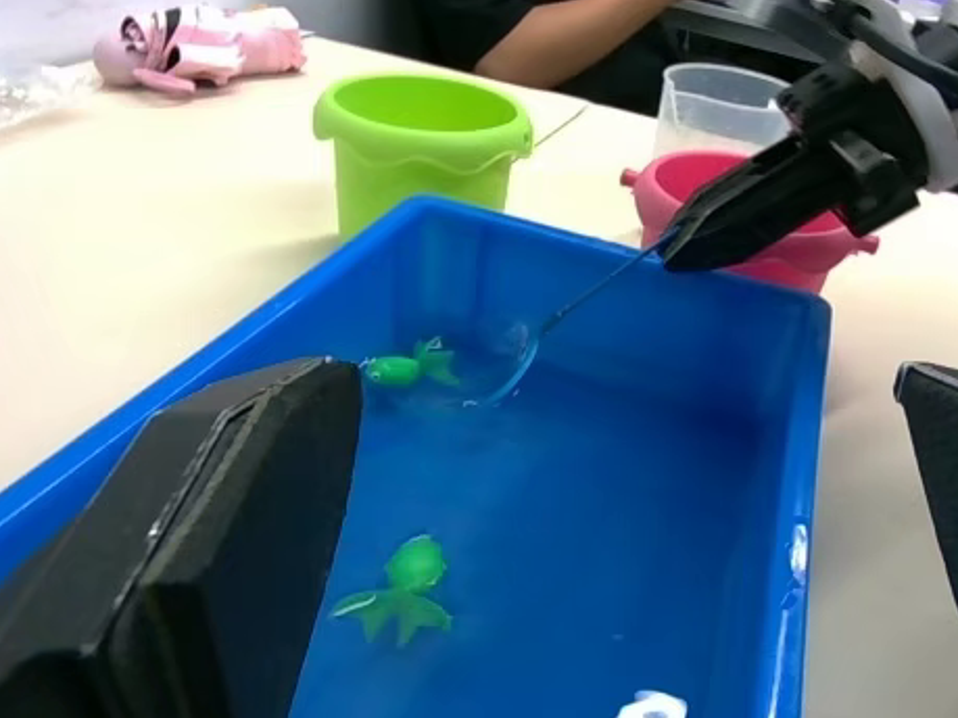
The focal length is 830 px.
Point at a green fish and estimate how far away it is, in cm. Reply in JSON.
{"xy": [416, 566], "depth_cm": 26.8}
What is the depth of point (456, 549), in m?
0.29
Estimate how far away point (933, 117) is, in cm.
28.6
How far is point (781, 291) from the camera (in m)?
0.34
